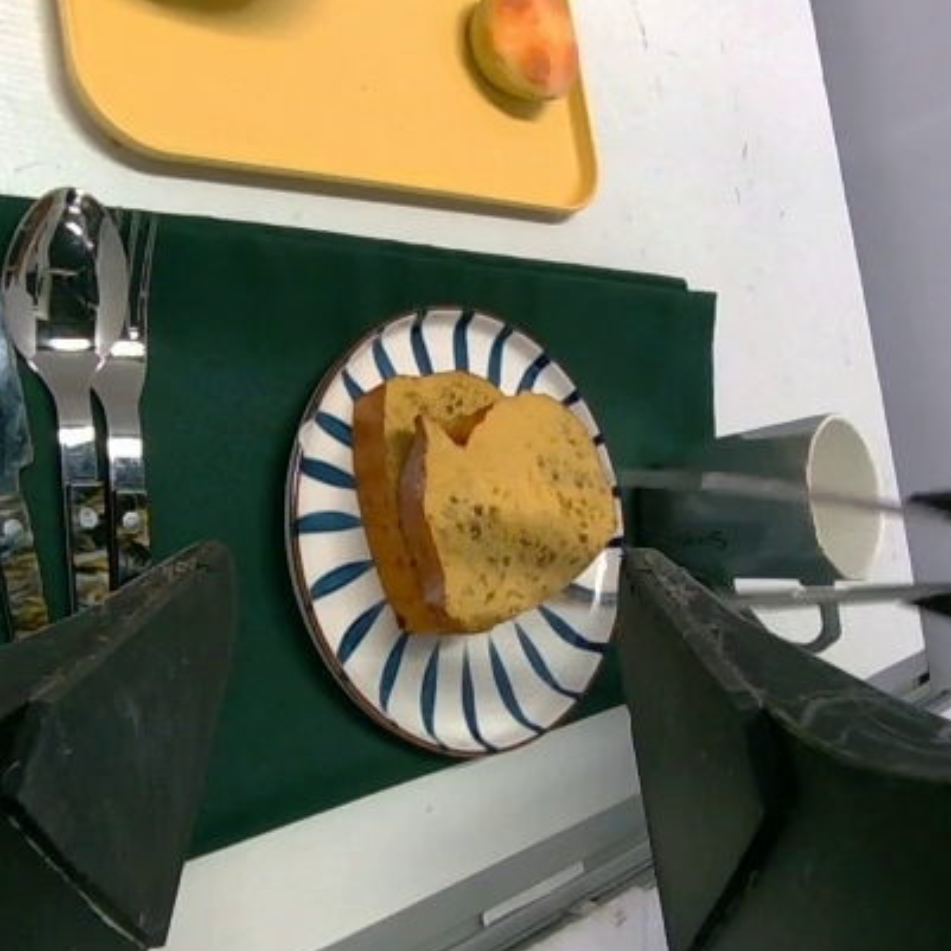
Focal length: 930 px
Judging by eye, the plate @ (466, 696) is 0.414 metres from the camera.
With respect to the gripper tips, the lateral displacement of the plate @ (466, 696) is 0.009 metres right.
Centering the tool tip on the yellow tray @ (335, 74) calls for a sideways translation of 0.053 metres left.
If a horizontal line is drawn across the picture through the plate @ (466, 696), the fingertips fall above it.
